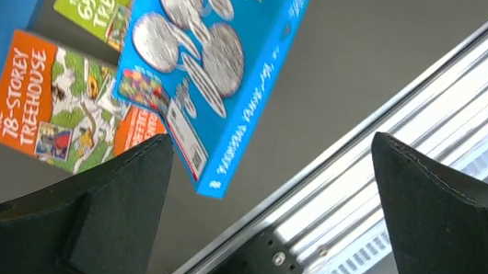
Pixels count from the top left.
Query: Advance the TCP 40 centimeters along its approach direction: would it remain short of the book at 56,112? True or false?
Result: false
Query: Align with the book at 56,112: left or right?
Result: Should be left.
